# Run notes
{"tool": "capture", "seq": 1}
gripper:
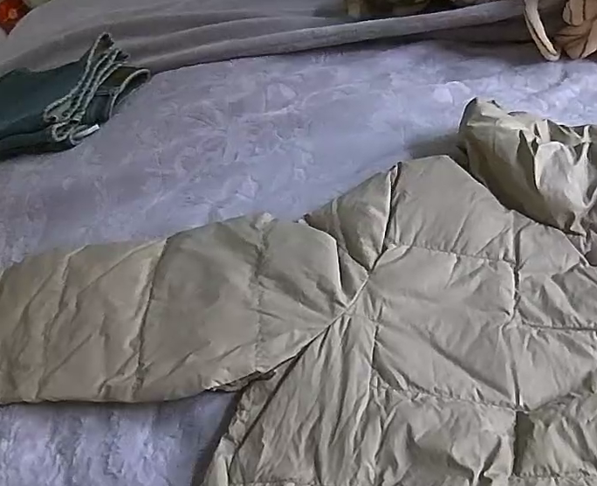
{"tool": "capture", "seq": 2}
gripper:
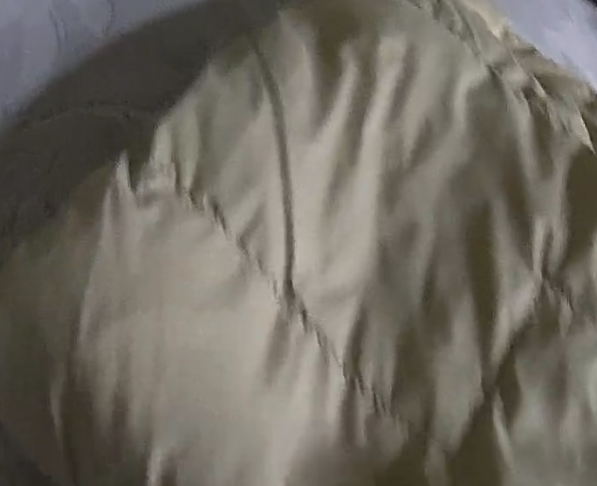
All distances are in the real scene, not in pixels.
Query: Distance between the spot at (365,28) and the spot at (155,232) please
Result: 3.4 in.
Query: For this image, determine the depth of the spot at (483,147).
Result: 5.8 in.
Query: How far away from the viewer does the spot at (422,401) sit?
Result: 4.5 in.
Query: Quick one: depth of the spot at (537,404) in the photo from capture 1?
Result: 12.5 in.
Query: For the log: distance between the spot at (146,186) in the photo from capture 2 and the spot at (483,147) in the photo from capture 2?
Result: 3.6 in.
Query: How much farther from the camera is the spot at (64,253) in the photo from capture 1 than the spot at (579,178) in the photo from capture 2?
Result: 13.7 in.
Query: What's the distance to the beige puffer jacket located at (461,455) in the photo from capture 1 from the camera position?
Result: 11.6 in.
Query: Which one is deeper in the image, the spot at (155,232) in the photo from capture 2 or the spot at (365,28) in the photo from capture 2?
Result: The spot at (365,28) in the photo from capture 2.
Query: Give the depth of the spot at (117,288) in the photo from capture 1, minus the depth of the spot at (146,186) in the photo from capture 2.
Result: 13.5 in.
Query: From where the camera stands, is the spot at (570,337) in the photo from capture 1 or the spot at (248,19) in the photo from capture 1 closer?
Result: The spot at (570,337) in the photo from capture 1.
